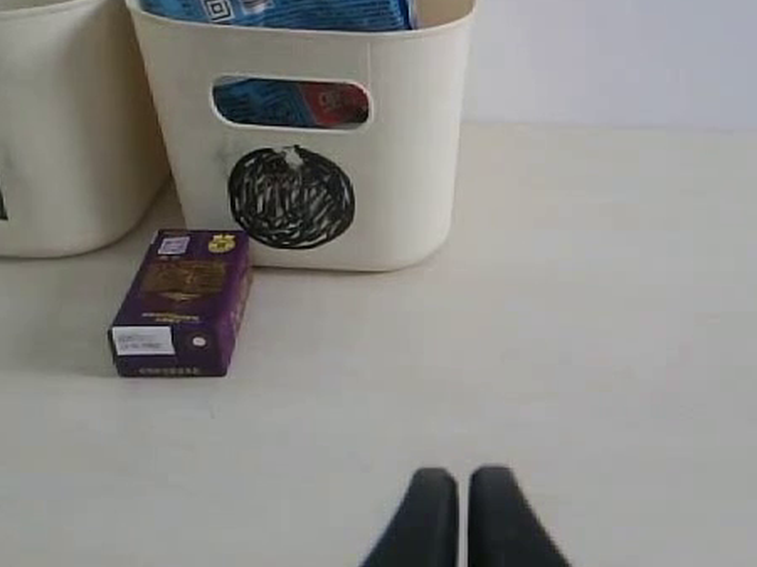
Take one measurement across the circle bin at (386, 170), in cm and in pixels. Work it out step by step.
Actual span ~ 15.7 cm
Opposite edges: (167, 147), (463, 90)
Span in the image = sqrt((463 - 167)**2 + (147 - 90)**2) = 301 px
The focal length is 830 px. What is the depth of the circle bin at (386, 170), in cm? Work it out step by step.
Distance = focal length * actual span / span in the image = 830 * 15.7 / 301 = 43.3 cm
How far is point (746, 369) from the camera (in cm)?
41.8
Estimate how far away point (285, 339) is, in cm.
42.6
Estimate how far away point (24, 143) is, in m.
0.43
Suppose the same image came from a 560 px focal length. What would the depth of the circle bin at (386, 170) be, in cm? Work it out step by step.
Distance = focal length * actual span / span in the image = 560 * 15.7 / 301 = 29.2 cm
